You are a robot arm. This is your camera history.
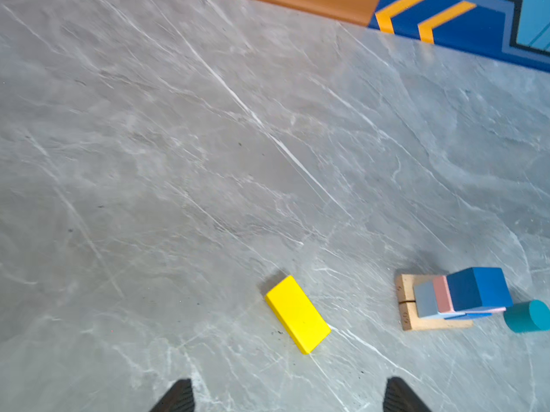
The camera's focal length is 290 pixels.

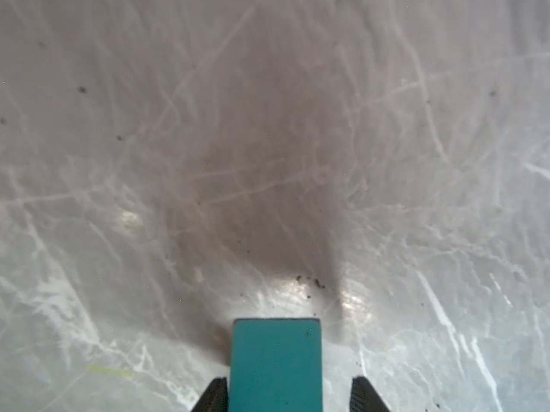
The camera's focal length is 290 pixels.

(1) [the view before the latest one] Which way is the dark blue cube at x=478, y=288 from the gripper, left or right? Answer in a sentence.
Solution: With respect to the fingers, the dark blue cube at x=478, y=288 is located on the right.
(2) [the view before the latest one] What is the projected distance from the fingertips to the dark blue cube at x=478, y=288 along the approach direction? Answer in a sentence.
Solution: Depth-wise, along the approach, the dark blue cube at x=478, y=288 lies in front of the fingers by 0.121 m.
